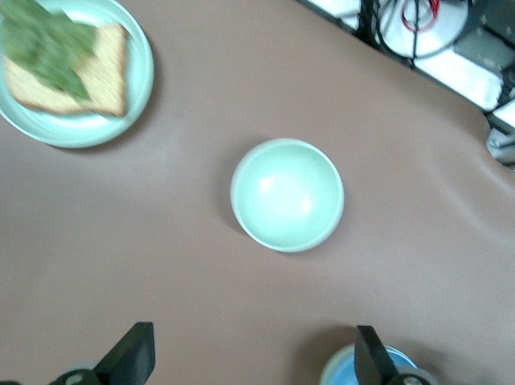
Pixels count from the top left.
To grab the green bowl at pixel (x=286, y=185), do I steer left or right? My answer: right.
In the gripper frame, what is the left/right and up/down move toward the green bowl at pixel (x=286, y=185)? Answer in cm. Shift 2.3 centimeters right and 7.6 centimeters up.
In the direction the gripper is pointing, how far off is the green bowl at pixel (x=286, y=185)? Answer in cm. 30.5 centimeters or so.
